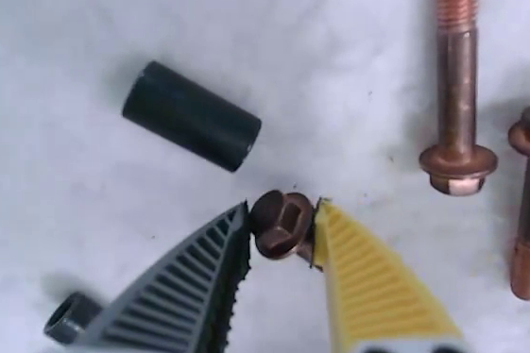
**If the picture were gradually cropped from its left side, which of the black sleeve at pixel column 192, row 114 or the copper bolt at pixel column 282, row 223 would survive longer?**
the copper bolt

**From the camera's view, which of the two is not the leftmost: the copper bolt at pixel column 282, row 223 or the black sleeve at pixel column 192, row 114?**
the copper bolt

